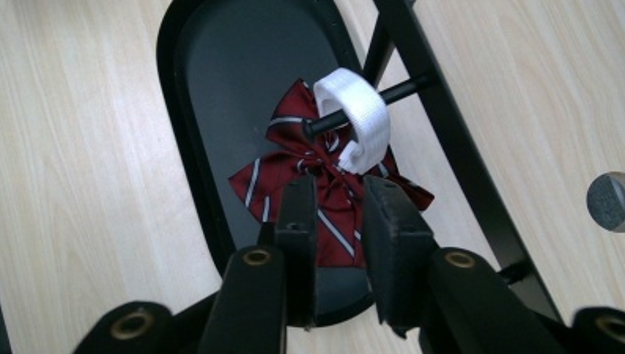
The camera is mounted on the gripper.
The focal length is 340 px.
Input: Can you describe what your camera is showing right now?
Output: I'm looking down at a dark tray with rounded ends on a light wood-grain surface, with a dark red striped bow tie in it. A black stand rises beside it, and a white looped band hangs on its peg. My black gripper fingers are at the bottom of the view, close to the bow tie.
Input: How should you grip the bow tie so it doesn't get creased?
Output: Gently, by its center knot
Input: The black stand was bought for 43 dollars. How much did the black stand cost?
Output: 43 dollars
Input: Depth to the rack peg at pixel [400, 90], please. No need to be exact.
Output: 0.11 metres
